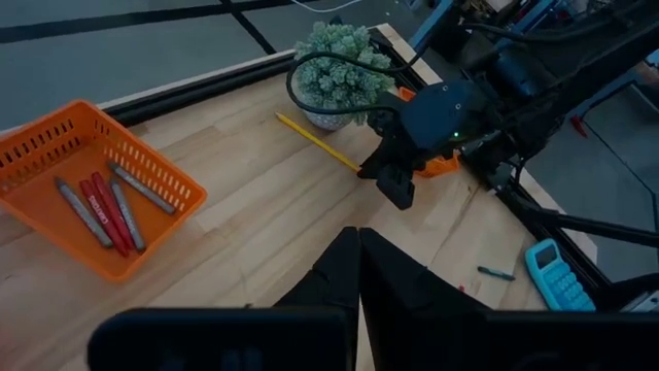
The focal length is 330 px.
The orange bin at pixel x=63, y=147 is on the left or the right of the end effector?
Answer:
For alignment with the orange bin at pixel x=63, y=147, the direction of travel is left.
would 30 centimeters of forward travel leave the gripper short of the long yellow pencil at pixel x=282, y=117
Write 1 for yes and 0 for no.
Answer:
1
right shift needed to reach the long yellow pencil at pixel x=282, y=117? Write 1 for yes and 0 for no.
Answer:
0
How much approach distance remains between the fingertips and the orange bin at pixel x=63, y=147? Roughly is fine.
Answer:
The gripper's remaining advance to be level with the orange bin at pixel x=63, y=147 is 22 centimeters.
